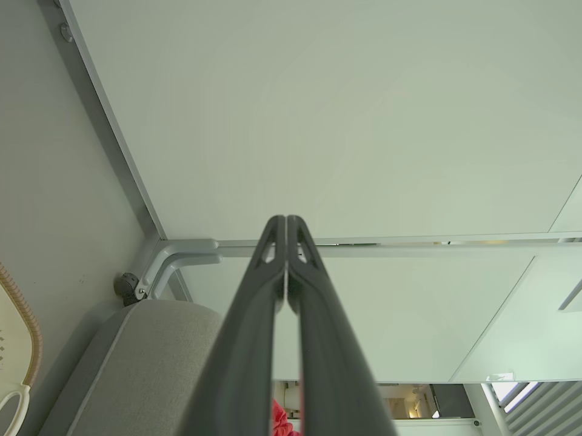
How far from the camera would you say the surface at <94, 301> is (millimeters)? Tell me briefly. From where the picture was taken, the surface at <94, 301> is about 678 millimeters away.
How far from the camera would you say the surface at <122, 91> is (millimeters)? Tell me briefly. From where the picture was taken, the surface at <122, 91> is about 608 millimeters away.
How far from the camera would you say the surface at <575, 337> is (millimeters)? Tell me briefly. From where the picture was taken, the surface at <575, 337> is about 1197 millimeters away.
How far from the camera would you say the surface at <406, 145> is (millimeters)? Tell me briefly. From where the picture was taken, the surface at <406, 145> is about 689 millimeters away.
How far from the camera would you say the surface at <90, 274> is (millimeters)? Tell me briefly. From where the picture was taken, the surface at <90, 274> is about 667 millimeters away.
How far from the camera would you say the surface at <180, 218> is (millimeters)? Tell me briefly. From where the picture was taken, the surface at <180, 218> is about 850 millimeters away.
